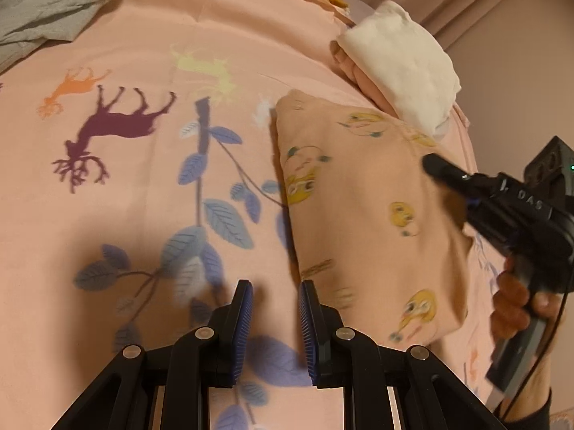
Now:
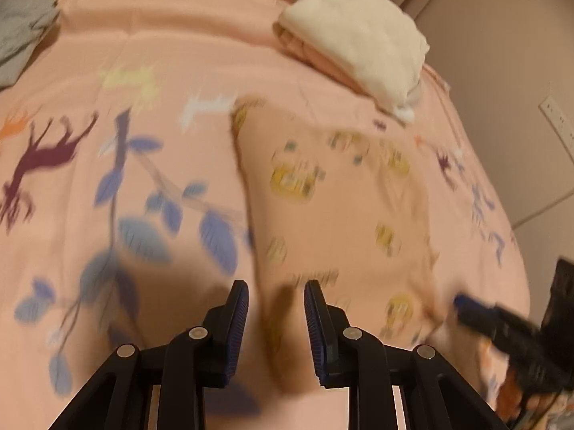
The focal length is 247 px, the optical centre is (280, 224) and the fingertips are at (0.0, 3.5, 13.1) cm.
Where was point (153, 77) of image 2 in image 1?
[227, 72]
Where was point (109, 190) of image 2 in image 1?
[194, 171]
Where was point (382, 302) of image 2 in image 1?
[403, 302]
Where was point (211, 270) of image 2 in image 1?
[285, 258]
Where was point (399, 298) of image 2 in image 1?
[421, 296]
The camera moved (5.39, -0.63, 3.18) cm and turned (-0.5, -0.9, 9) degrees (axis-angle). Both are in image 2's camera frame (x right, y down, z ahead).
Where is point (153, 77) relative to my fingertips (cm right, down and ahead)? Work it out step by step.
Match in image 1: (227, 72)
Lens distortion: too large to triangulate
Depth by eye ≈ 20.7 cm
Right of the camera ≈ -13.9 cm
Down from the camera ≈ -16.0 cm
From the fingertips = (right, down, depth) − fingertips = (-13.9, -16.0, 20.7) − (0.0, 3.5, 13.1) = (-13.9, -19.5, 7.6) cm
Between the fingers? no
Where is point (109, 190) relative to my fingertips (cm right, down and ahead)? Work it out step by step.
Match in image 1: (194, 171)
Lens distortion: too large to triangulate
Depth by eye ≈ 14.4 cm
Right of the camera ≈ -12.2 cm
Down from the camera ≈ -2.4 cm
From the fingertips = (right, down, depth) − fingertips = (-12.2, -2.4, 14.4) − (0.0, 3.5, 13.1) = (-12.2, -5.9, 1.3) cm
Between the fingers? no
